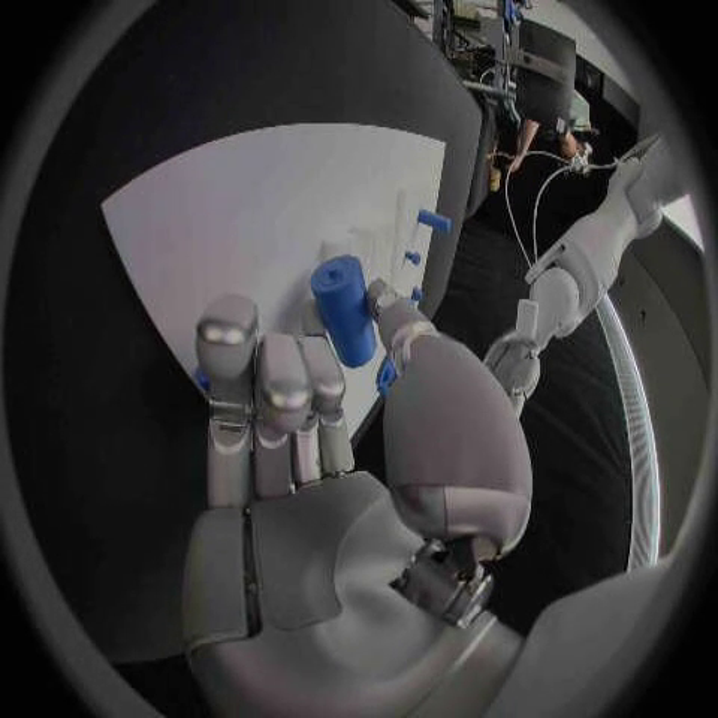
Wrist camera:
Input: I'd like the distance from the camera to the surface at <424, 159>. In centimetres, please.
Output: The surface at <424, 159> sits about 19.7cm away.
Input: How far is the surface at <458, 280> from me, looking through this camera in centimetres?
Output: About 153.5cm.
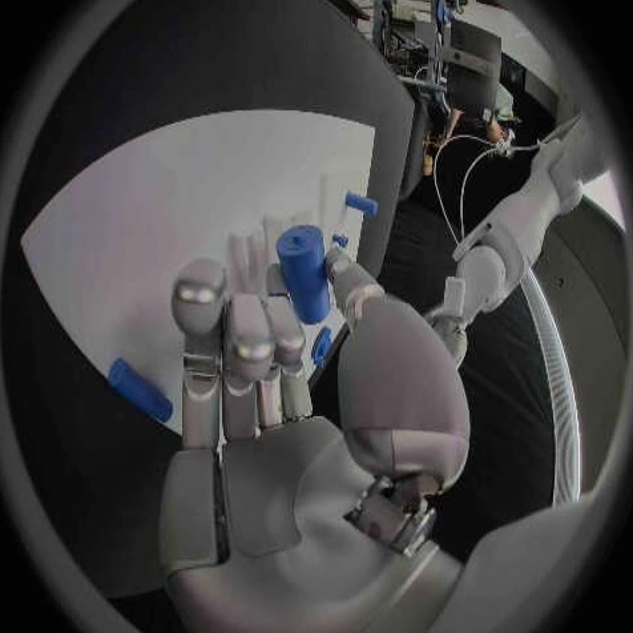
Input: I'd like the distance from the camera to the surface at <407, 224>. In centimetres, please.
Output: The surface at <407, 224> sits about 193.7cm away.
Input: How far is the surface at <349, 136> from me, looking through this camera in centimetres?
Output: About 18.0cm.
